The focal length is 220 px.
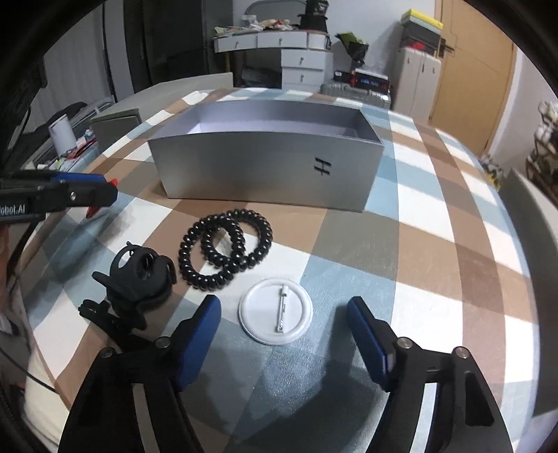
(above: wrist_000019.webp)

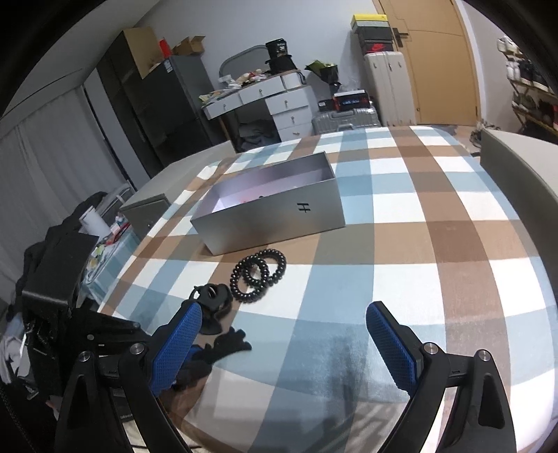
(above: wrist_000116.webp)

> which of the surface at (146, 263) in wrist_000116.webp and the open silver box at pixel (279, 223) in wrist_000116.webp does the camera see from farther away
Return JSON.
{"value": "surface at (146, 263) in wrist_000116.webp"}
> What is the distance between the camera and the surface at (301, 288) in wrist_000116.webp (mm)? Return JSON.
{"value_mm": 203}
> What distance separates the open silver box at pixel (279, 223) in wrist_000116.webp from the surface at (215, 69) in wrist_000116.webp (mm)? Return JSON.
{"value_mm": 2438}
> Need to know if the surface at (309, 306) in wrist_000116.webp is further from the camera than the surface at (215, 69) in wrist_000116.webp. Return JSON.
{"value": false}
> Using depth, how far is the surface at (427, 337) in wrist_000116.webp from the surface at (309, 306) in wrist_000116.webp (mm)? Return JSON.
{"value_mm": 106}
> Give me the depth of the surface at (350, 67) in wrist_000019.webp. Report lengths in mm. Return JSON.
{"value_mm": 1319}
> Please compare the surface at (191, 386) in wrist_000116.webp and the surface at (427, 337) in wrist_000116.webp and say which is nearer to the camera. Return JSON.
{"value": "surface at (427, 337) in wrist_000116.webp"}
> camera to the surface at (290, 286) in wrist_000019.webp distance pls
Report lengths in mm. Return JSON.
{"value_mm": 129}
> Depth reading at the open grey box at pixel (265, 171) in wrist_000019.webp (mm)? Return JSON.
{"value_mm": 153}
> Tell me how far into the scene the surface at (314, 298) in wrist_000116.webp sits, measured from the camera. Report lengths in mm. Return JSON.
{"value_mm": 191}
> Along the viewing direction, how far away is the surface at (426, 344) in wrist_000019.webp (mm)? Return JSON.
{"value_mm": 104}
